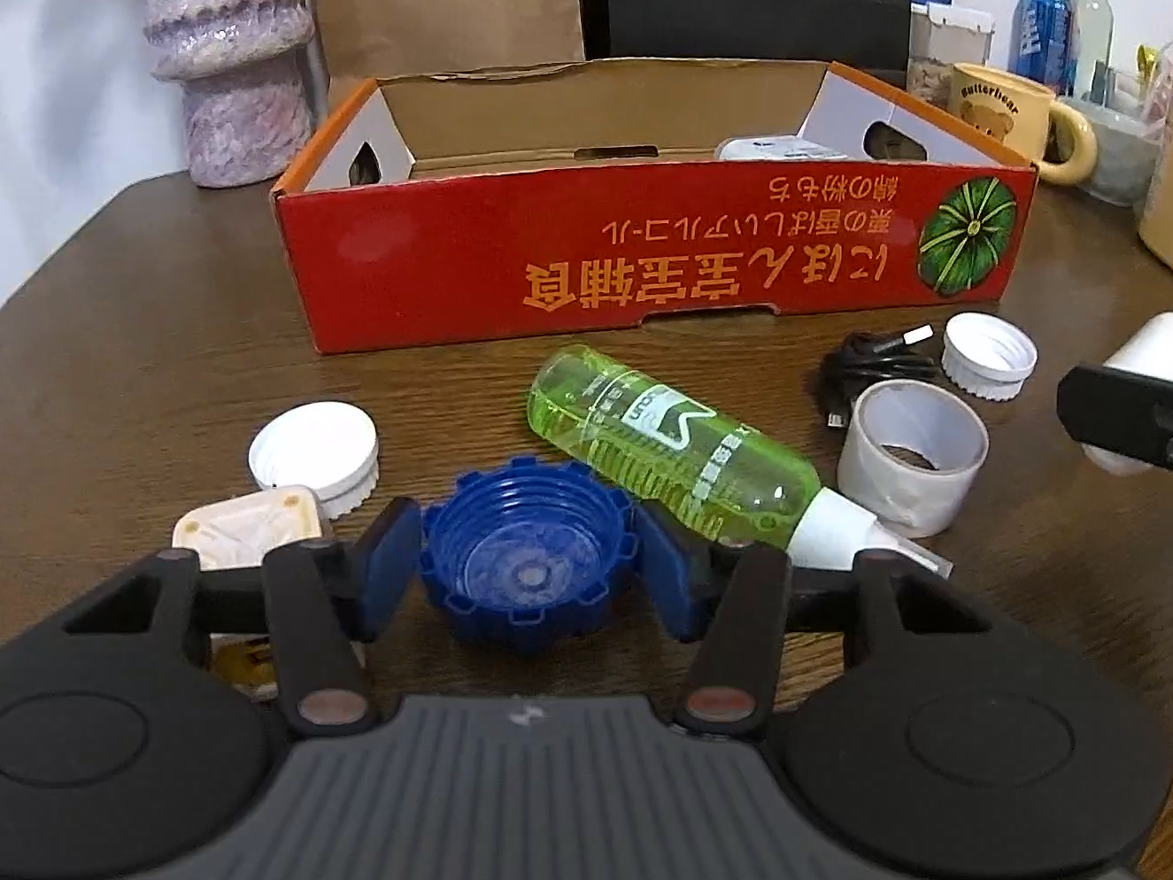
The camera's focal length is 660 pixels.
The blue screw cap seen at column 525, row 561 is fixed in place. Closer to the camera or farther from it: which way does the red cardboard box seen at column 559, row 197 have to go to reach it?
closer
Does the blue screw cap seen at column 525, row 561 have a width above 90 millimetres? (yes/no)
no
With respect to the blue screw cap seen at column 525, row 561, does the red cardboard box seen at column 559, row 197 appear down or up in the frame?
up
